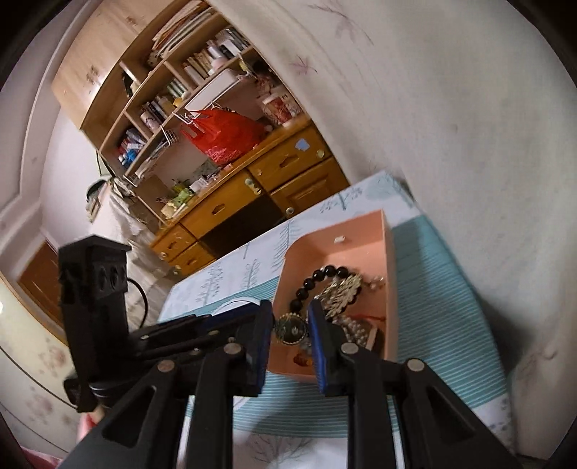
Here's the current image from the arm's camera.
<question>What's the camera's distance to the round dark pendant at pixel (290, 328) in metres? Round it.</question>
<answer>0.12 metres</answer>
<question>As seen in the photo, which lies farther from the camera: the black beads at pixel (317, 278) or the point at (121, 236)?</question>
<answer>the point at (121, 236)</answer>
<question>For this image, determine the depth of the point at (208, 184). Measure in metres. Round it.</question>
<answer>1.06 metres</answer>
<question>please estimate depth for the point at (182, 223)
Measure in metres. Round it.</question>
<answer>1.07 metres</answer>
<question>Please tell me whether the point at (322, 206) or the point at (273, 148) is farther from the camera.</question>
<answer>the point at (273, 148)</answer>
